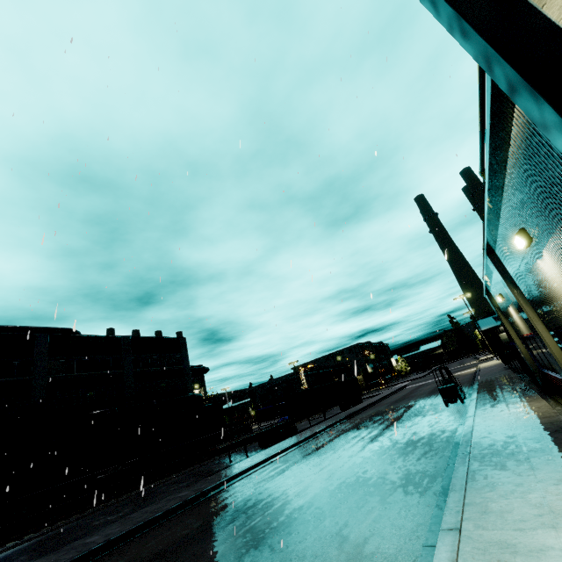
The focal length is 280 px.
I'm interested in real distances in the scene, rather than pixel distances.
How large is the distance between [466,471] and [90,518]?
798 inches

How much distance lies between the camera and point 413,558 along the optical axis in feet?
15.5

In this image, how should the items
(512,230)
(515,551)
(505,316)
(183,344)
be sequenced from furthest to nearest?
1. (183,344)
2. (505,316)
3. (512,230)
4. (515,551)

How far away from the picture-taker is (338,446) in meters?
15.6

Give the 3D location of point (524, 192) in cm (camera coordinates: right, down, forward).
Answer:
(364, -132, 420)

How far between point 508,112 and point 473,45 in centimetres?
276

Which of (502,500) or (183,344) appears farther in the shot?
(183,344)

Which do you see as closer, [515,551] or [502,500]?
[515,551]

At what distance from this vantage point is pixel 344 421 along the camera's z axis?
25.8 metres

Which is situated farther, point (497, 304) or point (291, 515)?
point (497, 304)

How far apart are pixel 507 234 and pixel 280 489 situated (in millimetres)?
11382

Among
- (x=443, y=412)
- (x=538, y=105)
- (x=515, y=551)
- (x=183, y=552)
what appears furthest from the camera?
(x=443, y=412)

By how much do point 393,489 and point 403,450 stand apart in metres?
3.87

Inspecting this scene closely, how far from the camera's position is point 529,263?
5.85m

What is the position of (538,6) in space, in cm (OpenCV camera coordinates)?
(170, -181, 186)

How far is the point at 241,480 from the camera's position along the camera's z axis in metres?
14.4

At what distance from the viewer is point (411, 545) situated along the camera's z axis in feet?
16.6

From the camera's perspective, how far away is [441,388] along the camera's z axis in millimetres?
17516

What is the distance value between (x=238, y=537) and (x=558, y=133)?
1023 cm

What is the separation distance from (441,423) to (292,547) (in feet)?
34.7

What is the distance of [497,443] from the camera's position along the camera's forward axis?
798cm

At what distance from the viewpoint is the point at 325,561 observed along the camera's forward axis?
17.6 ft

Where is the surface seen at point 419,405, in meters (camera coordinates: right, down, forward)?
(10.79, 9.69, 21.92)
